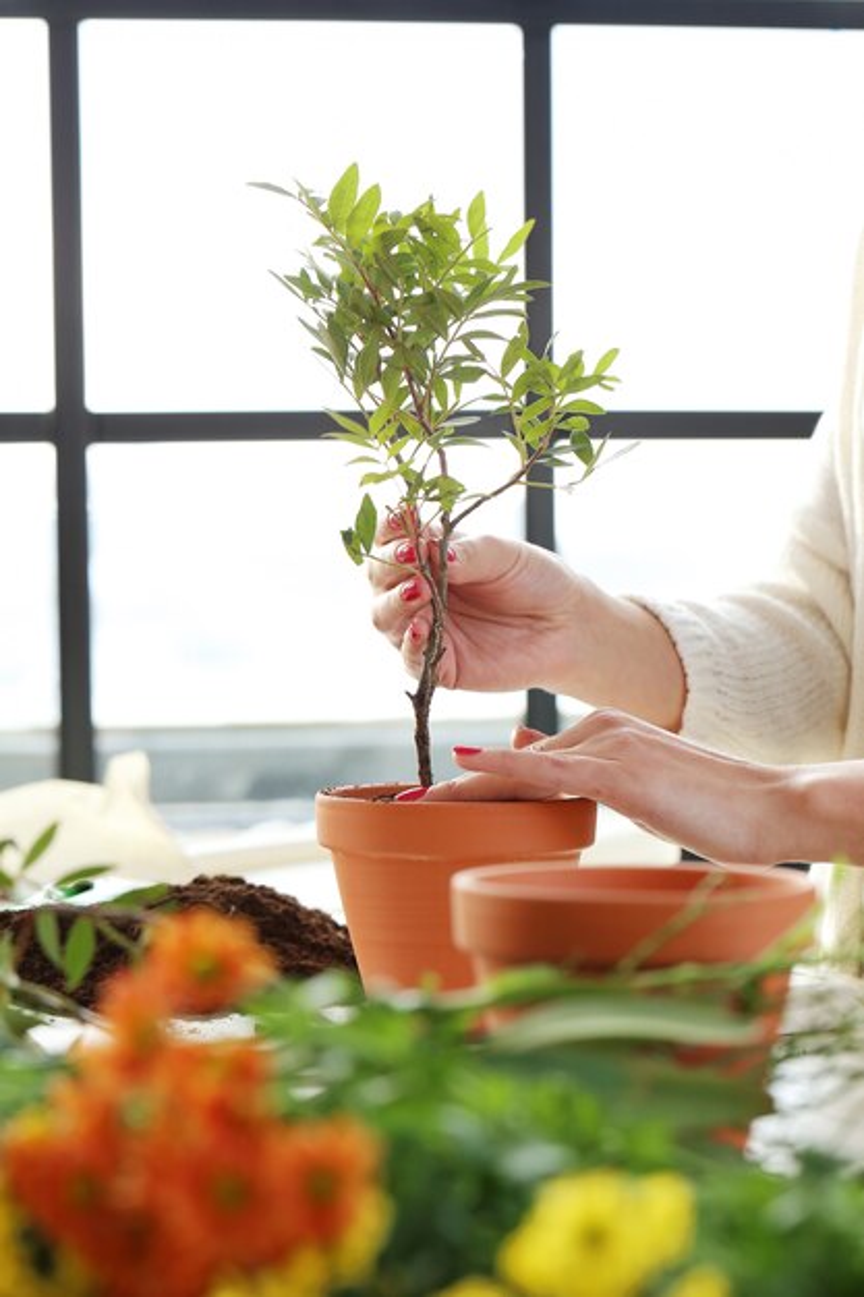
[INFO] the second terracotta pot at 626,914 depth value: 94.2 centimeters.
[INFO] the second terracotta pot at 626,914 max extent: 13.1 centimeters.
